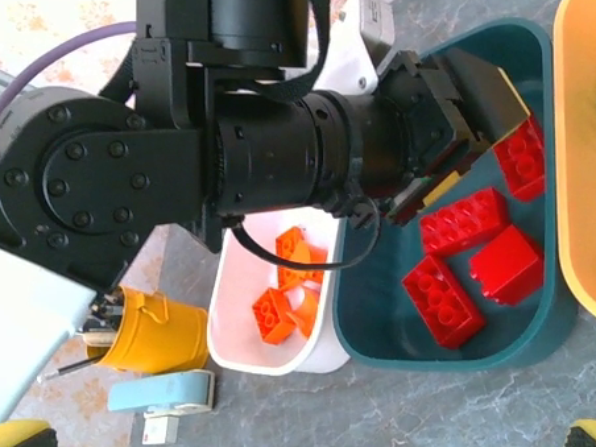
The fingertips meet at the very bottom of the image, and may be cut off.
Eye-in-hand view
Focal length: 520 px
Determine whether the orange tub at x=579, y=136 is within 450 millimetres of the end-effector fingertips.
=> yes
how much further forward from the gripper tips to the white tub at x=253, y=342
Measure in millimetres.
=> 354 millimetres ahead.
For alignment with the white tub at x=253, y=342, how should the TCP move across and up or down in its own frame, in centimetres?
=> It's 5.4 centimetres to the left and 23.5 centimetres down.
